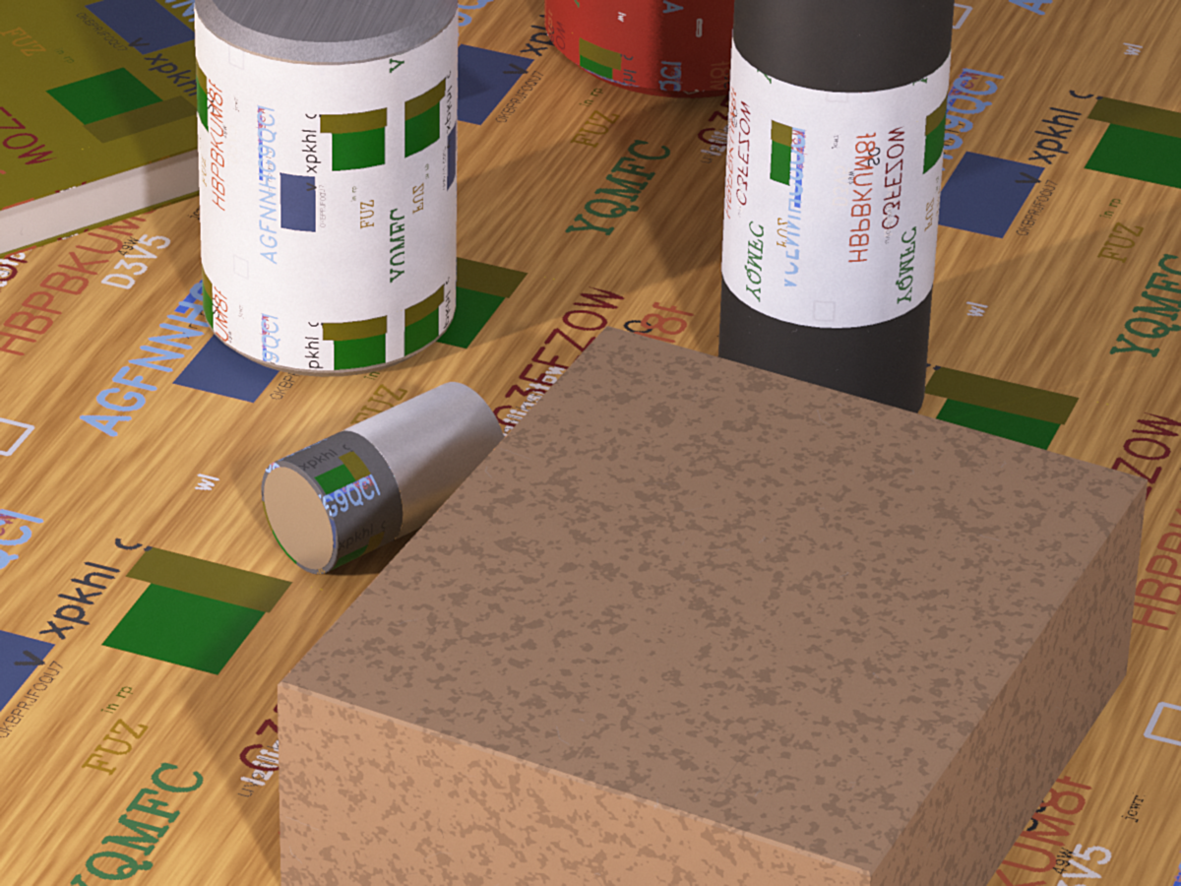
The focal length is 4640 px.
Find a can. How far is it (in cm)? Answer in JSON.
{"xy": [328, 178], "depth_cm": 129.6}
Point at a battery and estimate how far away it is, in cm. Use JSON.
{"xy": [377, 476], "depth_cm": 124.7}
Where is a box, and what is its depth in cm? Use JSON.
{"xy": [714, 647], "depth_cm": 112.7}
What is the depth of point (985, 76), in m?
1.493
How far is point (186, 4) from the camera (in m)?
1.483
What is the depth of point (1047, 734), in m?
1.169
